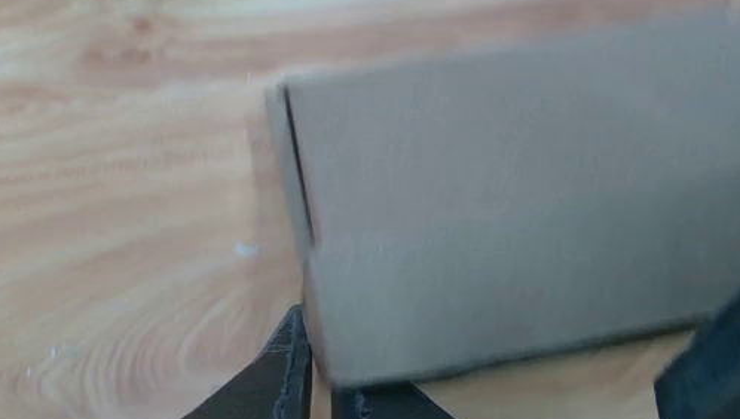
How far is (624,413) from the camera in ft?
0.57

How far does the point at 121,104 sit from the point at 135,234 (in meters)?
0.04

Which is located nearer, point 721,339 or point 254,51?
point 721,339

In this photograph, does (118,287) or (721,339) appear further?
(118,287)

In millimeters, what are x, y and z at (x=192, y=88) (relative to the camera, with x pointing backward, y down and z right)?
(-202, -38, -56)

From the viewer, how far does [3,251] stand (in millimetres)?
181

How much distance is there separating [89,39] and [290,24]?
6.6 centimetres

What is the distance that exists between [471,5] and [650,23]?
58mm

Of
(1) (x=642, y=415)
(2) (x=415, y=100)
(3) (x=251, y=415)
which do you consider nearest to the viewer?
(3) (x=251, y=415)

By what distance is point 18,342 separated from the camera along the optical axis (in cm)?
17.2

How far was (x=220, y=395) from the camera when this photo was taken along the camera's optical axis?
0.09m

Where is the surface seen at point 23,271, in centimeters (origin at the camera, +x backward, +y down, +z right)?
(-17.9, 1.8, -10.1)

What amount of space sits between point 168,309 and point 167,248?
1.8cm

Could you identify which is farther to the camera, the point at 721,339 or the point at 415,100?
the point at 415,100

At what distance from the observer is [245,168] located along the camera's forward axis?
19.4 centimetres

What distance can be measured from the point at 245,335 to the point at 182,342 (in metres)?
0.02

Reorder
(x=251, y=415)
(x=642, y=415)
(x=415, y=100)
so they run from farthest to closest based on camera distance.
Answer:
(x=415, y=100) > (x=642, y=415) > (x=251, y=415)

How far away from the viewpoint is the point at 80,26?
0.21m

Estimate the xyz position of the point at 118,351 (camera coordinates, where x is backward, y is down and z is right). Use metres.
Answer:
(-0.173, 0.040, -0.070)

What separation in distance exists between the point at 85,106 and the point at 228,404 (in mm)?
144

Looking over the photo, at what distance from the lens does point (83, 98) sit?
0.20 metres

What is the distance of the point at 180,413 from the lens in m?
0.17

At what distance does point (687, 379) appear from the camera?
0.09 meters
